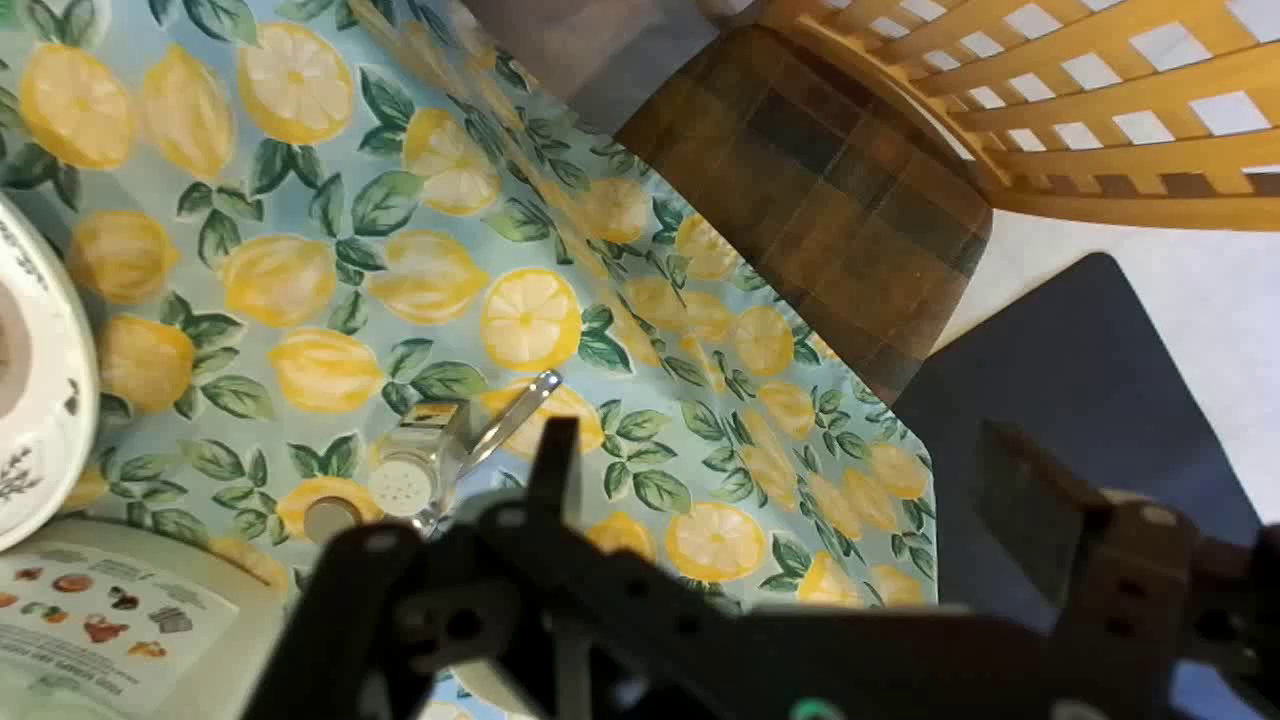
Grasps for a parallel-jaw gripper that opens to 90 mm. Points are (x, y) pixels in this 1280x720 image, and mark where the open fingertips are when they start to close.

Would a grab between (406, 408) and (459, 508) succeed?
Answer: Yes

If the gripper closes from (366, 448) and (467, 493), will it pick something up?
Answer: Yes

